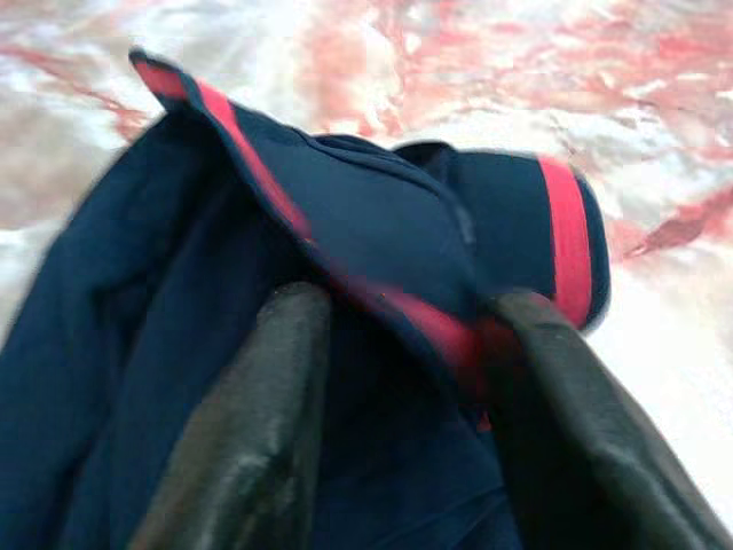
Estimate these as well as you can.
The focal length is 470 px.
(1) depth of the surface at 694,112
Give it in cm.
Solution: about 26.4 centimeters
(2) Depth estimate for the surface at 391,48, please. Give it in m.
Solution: about 0.314 meters
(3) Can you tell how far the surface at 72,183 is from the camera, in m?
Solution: about 0.238 meters
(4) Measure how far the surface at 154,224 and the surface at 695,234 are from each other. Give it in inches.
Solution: about 8.9 inches
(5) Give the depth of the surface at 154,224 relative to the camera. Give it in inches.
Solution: about 6.0 inches
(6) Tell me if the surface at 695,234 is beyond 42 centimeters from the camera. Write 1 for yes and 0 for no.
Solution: 0
